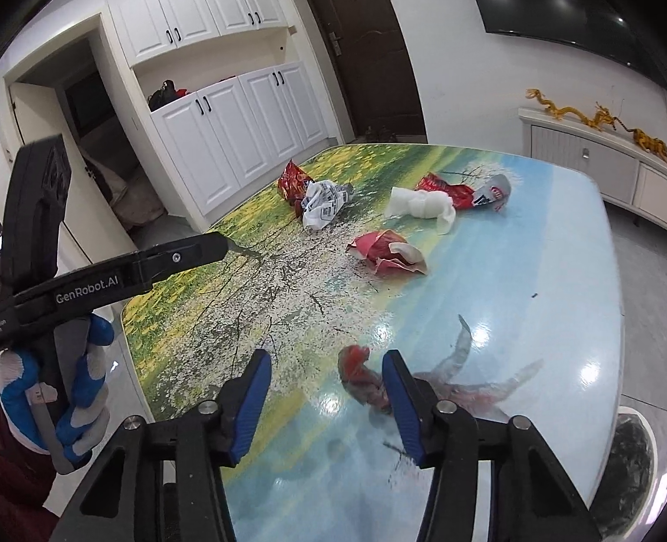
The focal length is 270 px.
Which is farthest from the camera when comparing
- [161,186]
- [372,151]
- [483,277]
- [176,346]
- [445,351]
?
[161,186]

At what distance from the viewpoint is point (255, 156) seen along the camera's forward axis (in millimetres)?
1885

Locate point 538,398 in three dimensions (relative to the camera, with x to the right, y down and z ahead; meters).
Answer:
(0.130, 0.077, 0.116)

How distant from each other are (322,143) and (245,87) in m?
0.98

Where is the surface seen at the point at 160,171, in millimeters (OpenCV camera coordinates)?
(-1168, -705, 1460)

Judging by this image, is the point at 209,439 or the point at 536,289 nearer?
the point at 209,439

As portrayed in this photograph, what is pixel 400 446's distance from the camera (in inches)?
5.01

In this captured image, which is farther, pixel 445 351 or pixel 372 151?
pixel 372 151

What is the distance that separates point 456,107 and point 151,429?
1702mm

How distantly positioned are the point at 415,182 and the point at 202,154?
1695 millimetres

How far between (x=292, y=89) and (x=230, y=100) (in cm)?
64.2

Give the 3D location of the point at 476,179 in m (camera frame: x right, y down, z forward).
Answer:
(0.203, -0.133, 0.327)

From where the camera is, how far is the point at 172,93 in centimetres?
125.1

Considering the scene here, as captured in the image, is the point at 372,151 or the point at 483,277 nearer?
the point at 483,277

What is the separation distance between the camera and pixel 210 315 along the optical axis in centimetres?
26.6

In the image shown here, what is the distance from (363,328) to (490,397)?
107mm

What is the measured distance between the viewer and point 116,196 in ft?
6.98

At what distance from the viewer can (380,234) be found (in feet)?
0.74

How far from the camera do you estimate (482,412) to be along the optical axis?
0.13m

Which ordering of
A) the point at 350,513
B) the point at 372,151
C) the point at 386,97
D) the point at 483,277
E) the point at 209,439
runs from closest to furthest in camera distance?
the point at 209,439, the point at 350,513, the point at 483,277, the point at 372,151, the point at 386,97

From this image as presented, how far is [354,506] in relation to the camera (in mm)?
105

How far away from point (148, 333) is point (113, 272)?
24.7 cm

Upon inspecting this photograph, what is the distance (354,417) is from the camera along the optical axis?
5.87 inches
